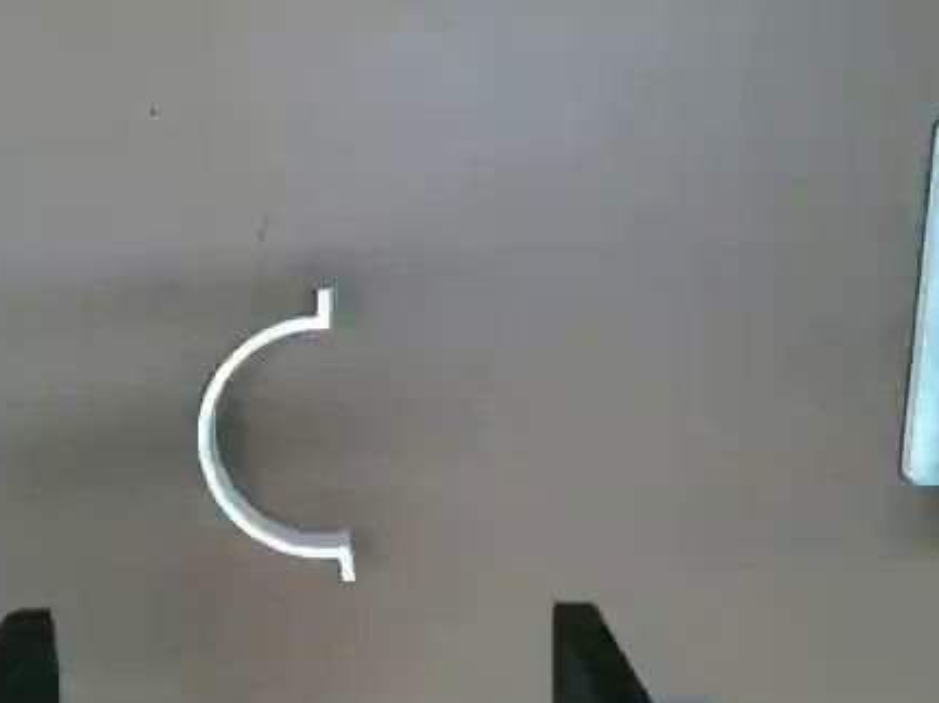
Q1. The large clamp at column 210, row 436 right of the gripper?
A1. no

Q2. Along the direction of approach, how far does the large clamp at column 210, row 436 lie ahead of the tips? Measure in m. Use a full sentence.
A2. The approach depth from the fingertips to the large clamp at column 210, row 436 is about 0.392 meters.

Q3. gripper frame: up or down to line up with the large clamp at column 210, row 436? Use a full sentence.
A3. In the gripper frame, pointing straight at the large clamp at column 210, row 436 requires the gripper to move down.

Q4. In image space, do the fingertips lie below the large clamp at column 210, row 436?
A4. Yes.

